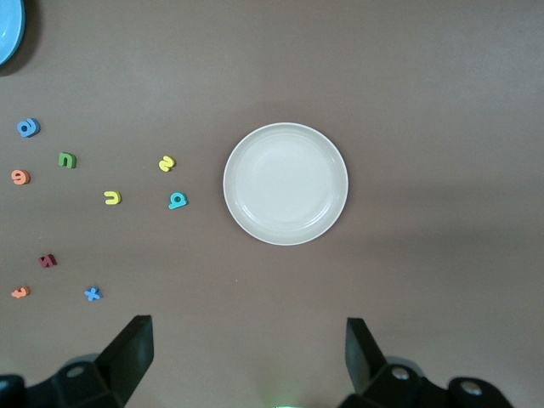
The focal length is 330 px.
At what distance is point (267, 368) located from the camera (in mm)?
635

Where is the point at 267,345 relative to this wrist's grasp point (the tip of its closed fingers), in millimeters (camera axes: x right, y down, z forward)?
(-2, 206, 459)

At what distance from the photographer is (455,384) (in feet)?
0.32

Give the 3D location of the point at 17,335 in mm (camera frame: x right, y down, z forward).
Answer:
(-518, 263, 658)

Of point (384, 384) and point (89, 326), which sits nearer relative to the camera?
point (384, 384)

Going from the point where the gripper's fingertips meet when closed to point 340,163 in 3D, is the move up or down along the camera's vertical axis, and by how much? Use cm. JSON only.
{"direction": "up", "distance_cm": 12.5}

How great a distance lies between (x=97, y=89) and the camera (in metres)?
0.53

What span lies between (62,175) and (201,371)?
45.2 centimetres

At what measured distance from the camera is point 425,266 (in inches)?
22.13

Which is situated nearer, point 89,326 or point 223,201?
point 223,201

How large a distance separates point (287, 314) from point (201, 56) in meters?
0.46

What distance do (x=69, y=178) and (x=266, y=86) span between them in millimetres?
378

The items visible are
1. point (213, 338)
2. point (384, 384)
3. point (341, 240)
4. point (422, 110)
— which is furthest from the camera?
point (213, 338)

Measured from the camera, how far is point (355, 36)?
48.6 cm

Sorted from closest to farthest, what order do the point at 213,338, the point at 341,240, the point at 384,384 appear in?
1. the point at 384,384
2. the point at 341,240
3. the point at 213,338

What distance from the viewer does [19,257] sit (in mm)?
616

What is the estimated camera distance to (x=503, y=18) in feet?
1.53

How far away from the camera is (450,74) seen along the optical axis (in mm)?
489

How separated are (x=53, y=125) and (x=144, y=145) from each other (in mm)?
159

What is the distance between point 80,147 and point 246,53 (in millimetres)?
323

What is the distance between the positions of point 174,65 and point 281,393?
2.073 feet

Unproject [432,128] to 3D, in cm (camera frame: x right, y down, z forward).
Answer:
(24.6, -11.9, 50.9)

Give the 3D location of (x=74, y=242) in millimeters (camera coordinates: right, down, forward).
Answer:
(-368, 69, 601)

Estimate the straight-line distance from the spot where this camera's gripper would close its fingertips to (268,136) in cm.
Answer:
39.3

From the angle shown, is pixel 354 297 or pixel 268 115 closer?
pixel 268 115

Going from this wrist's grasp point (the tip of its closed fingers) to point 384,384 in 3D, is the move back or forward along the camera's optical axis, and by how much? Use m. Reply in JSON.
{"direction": "back", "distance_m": 0.064}

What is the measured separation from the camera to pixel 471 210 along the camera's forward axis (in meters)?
0.53
